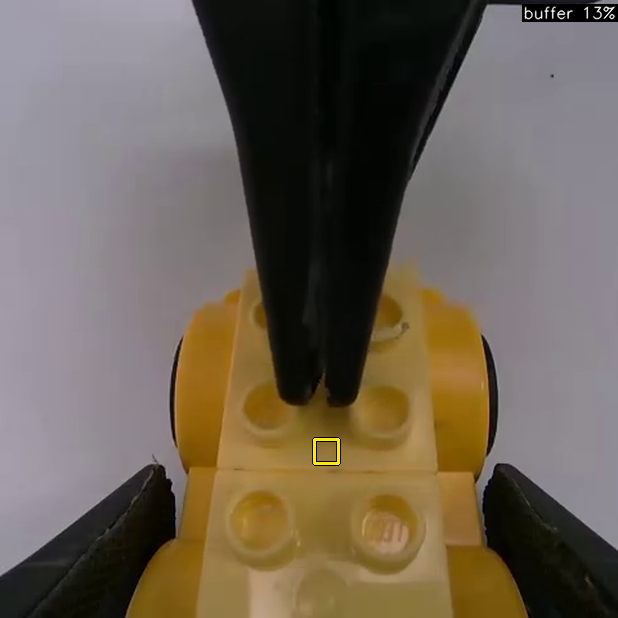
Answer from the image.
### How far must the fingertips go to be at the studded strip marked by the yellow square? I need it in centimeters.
3.2 centimeters.

